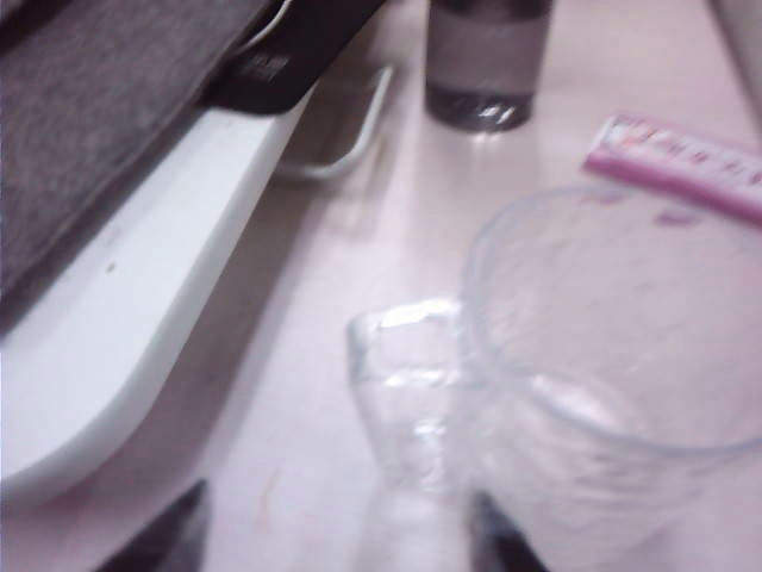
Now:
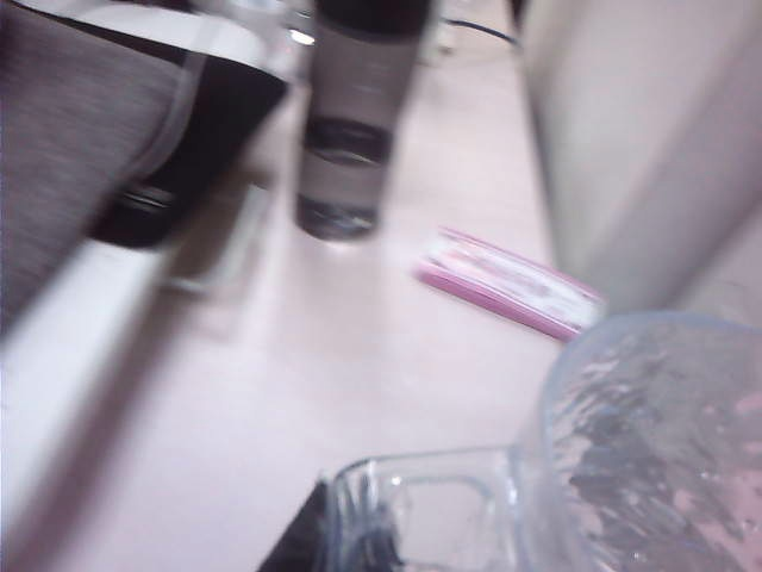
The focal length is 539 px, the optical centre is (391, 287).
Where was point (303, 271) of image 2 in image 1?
[442, 165]
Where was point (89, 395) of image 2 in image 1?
[206, 267]
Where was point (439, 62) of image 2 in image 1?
out of view
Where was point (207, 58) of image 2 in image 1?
out of view
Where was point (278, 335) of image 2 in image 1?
[416, 232]
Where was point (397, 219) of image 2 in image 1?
[553, 108]
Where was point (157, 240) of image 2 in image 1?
[279, 106]
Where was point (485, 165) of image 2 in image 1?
[660, 46]
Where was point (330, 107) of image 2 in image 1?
out of view
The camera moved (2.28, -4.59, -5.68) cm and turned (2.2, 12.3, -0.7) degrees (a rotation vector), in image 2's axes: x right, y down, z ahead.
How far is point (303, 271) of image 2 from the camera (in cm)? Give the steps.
Same point in image 1: (442, 165)
Lens distortion: small
Corrected for the turn = (442, 165) rotated by (-2.2, -12.3, 0.7) degrees = (327, 186)
Parallax in y = 186 - 271 = -85 px
Pixels from centre = 186 - 287 = -101 px
Depth = (focal length × move down - pixels from centre × move ahead) / parallax = (539 × (-4.59) - (-101) × (-5.68)) / (-85) = (-2474.01 - 573.68) / (-85) = -3047.69 / (-85) = 35.9 cm
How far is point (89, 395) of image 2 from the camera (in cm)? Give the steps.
Same point in image 1: (206, 267)
Lens distortion: small
Corrected for the turn = (206, 267) rotated by (-2.2, -12.3, 0.7) degrees = (64, 284)
Parallax in y = 284 - 395 = -111 px
Pixels from centre = 284 - 287 = -3 px
Depth = (focal length × move down - pixels from centre × move ahead) / parallax = (539 × (-4.59) - (-3) × (-5.68)) / (-111) = (-2474.01 - 17.04) / (-111) = -2491.05 / (-111) = 22.4 cm
